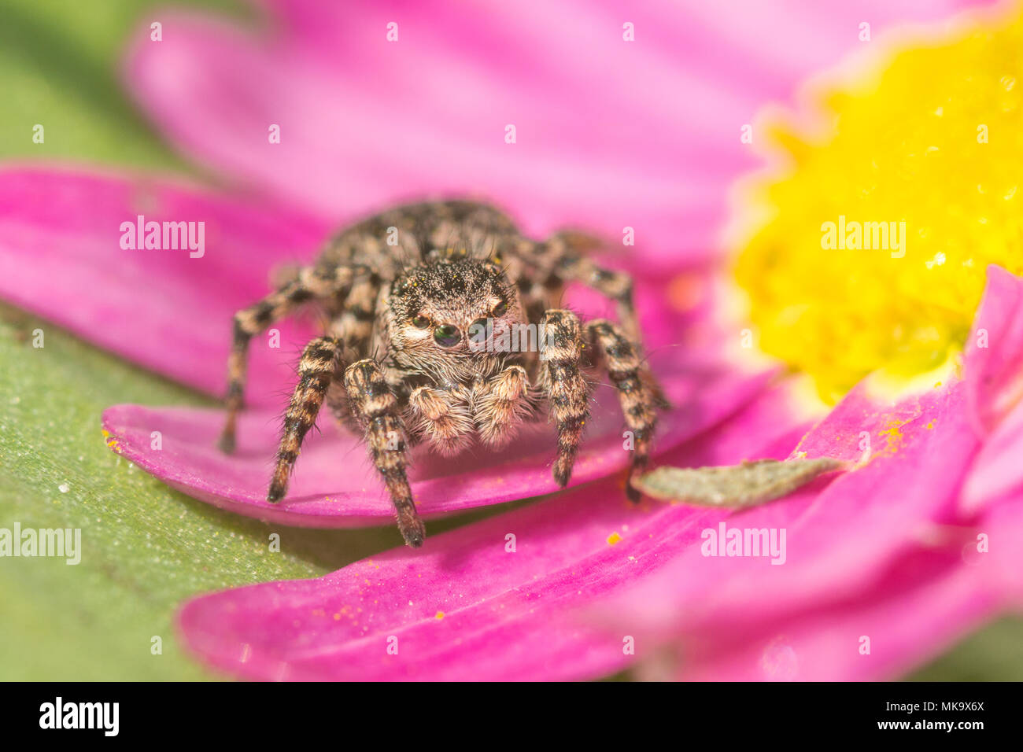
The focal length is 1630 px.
From where the picture was taken, the dried plant fragment at (736, 482) is about 3 centimeters away.
Measured from the camera, the spider at (450, 342) is 3 centimeters away.
The segment joining the pink petal at (430, 476) and the spot at (851, 643) has a length of 1 centimeter.
The picture puts the spot at (471, 148) at a depth of 4 centimeters.
The distance from the camera to the pink petal at (430, 476) comes out to 3 centimeters.
The distance from the camera to the spot at (890, 244) comes out to 3 centimeters.
The spot at (43, 289) is at a depth of 3 centimeters.
